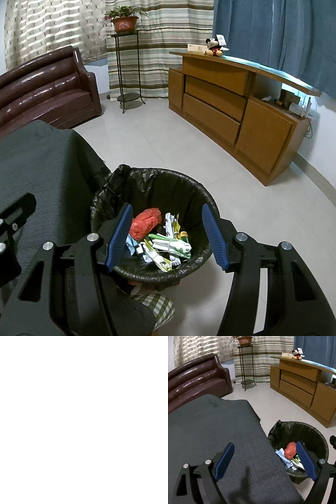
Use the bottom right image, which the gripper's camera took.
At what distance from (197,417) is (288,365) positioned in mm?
1177

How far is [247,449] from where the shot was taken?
0.566 ft

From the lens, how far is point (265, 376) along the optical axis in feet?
5.882

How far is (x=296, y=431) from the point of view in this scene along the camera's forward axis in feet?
1.109

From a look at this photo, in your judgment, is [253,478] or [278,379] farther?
[278,379]

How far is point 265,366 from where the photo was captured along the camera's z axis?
64.48 inches

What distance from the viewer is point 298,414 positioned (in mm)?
1026

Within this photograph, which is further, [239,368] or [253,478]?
[239,368]

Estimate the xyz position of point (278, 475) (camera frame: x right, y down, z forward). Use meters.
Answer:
(0.041, 0.094, 0.124)

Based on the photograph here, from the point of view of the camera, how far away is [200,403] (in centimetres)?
39.2

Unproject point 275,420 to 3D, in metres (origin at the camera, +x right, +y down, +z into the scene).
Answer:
(0.278, 0.001, 1.020)

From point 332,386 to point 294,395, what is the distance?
1.921 ft

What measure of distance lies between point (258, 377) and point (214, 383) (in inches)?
37.12

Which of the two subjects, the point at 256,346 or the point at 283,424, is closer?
the point at 283,424

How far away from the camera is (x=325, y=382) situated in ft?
2.193

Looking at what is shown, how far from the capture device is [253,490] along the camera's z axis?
111 millimetres

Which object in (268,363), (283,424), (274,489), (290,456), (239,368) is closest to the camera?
(274,489)

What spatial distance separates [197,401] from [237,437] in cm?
37.1

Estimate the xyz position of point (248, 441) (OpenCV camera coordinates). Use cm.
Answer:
(-0.8, 4.5, 18.6)

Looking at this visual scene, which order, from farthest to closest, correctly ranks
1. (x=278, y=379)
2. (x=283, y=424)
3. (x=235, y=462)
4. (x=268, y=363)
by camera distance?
(x=268, y=363)
(x=278, y=379)
(x=283, y=424)
(x=235, y=462)

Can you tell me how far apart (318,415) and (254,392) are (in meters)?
1.159

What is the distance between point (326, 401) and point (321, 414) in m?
0.187

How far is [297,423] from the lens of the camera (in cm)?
33.2
